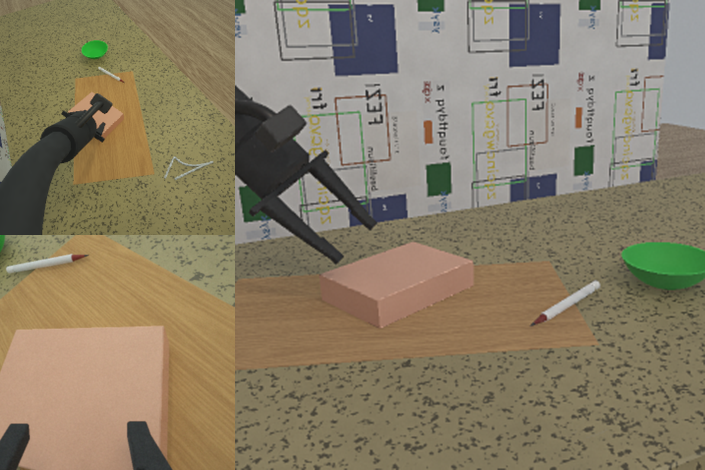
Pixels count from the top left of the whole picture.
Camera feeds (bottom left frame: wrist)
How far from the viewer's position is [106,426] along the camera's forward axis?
151mm

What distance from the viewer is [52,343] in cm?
18.9

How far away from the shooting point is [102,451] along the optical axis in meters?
0.147

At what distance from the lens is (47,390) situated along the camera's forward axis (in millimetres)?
174

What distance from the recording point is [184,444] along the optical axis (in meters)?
0.165

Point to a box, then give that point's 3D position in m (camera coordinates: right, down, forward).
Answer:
(81, 400), at (-0.025, 0.032, 0.163)

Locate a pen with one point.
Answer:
[45, 262]

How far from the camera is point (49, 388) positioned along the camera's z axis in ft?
0.571

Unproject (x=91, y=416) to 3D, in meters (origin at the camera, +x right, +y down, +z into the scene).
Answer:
(-0.017, 0.040, 0.157)

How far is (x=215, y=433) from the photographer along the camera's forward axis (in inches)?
6.39

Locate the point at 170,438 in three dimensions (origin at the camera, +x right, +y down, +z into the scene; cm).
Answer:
(3.4, 5.6, 16.8)

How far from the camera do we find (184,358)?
7.29 inches
